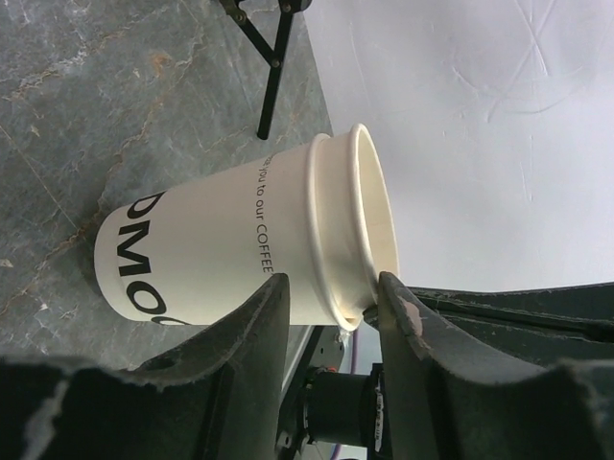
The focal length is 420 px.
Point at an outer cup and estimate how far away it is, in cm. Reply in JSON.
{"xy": [287, 215], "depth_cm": 15.4}
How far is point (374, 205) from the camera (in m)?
0.21
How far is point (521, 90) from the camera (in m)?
0.48
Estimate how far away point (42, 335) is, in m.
0.18
